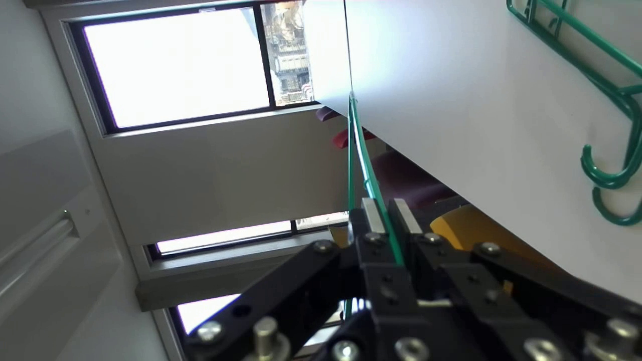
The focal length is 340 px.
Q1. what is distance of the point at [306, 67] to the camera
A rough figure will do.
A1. 3.5 m

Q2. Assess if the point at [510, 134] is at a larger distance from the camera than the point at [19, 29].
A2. no

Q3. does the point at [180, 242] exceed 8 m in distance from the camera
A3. no

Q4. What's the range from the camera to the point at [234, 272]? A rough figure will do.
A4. 3.7 m

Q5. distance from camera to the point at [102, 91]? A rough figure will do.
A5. 3.3 m

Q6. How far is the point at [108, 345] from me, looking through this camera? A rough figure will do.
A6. 2.9 m

